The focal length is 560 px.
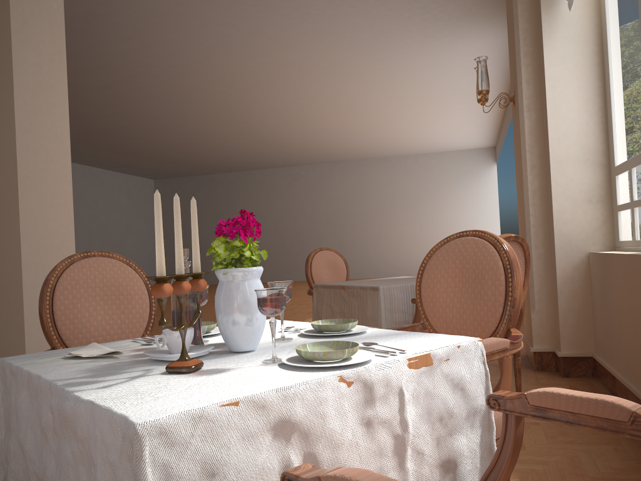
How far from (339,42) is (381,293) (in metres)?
6.06

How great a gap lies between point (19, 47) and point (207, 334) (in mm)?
4445

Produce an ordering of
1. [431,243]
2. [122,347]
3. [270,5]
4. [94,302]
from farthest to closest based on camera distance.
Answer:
1. [431,243]
2. [270,5]
3. [94,302]
4. [122,347]

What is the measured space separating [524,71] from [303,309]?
5876 millimetres

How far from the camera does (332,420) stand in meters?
0.89

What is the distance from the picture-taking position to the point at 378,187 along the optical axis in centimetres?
1859

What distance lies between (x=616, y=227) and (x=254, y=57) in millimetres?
6613

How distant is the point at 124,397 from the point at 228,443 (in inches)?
7.2

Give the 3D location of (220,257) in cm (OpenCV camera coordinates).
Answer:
(-21, 2, 114)

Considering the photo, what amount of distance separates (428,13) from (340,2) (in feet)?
4.20

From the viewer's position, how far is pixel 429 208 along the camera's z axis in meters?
18.1

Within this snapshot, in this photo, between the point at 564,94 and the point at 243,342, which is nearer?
the point at 243,342

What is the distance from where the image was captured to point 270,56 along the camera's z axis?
28.4 ft

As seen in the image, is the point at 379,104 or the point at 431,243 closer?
the point at 379,104

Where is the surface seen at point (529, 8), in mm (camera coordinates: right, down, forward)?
(1434, -1634, 3801)

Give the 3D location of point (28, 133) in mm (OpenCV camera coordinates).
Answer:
(-2503, -978, 4758)

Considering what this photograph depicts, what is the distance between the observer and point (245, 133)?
45.6 ft

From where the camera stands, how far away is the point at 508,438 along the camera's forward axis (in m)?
1.00

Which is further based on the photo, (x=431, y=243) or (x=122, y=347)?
(x=431, y=243)

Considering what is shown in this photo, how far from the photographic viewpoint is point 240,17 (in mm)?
7210

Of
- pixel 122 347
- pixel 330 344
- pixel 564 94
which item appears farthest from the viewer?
pixel 564 94

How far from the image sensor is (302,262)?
19.3 meters

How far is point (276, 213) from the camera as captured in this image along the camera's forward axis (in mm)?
19511
